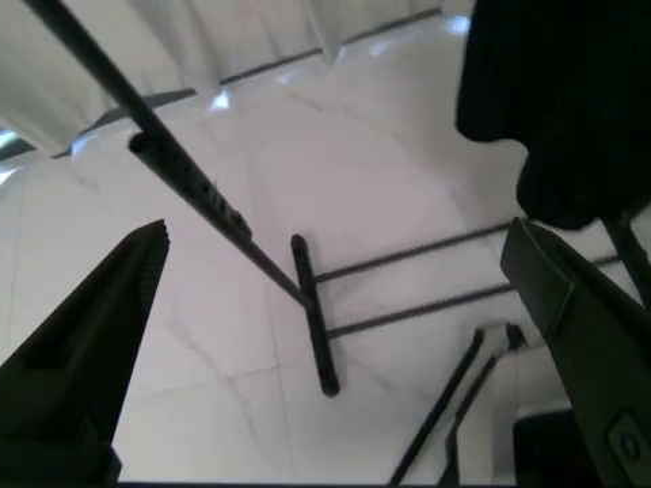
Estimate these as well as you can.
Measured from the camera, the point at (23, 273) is 1.30m away.
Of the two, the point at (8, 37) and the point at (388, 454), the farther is the point at (8, 37).
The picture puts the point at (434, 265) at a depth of 1.09m.
